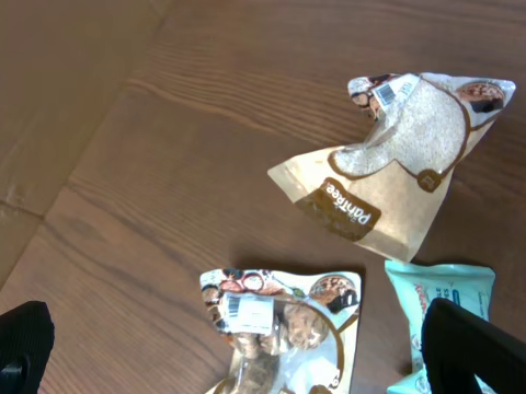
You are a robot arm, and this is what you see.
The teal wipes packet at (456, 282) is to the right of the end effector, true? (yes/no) Yes
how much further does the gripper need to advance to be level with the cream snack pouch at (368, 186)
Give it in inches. 10.1 in
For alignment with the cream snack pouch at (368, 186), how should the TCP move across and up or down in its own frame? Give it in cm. Right by 15.1 cm, down by 7.5 cm
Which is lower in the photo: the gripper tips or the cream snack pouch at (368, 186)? The gripper tips
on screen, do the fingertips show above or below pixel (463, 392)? Above
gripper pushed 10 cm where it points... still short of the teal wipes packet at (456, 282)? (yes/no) Yes
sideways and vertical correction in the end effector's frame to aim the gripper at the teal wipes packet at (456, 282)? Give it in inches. Right by 7.8 in, down by 4.8 in
